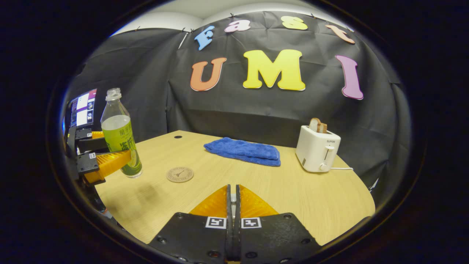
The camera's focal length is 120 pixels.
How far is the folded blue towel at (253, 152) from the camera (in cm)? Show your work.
Real size ≈ 35.4 cm
Opposite edges: (204, 144), (280, 157)
Apparent size = √((280 − 204)² + (157 − 144)²) = 77 px
Distance from the camera = focal length × real size / apparent size = 120 × 35.4 / 77 = 55.2 cm
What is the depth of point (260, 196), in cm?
26.6
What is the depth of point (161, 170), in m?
0.333
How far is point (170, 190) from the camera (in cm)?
24.6
